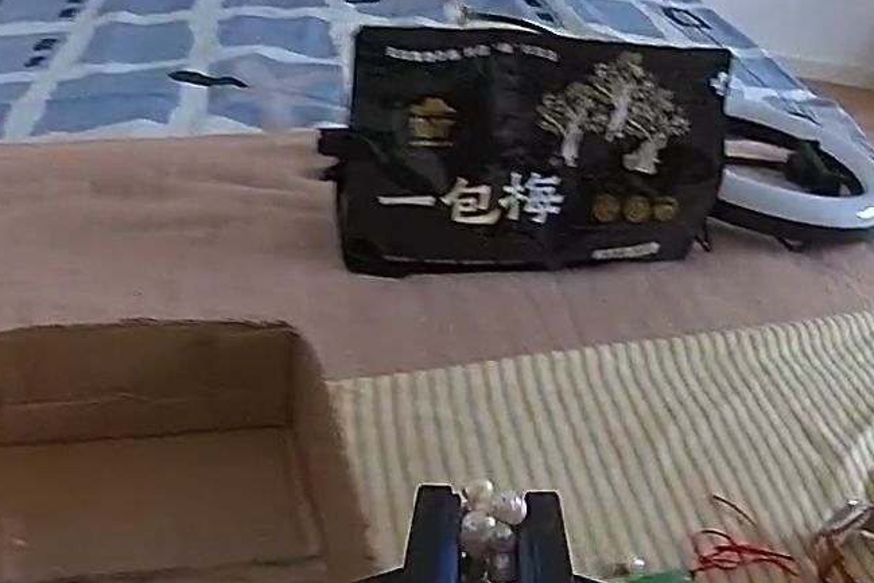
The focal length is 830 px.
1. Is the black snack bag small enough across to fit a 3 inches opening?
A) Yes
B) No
B)
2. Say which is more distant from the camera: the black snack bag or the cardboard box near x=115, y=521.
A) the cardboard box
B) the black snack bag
B)
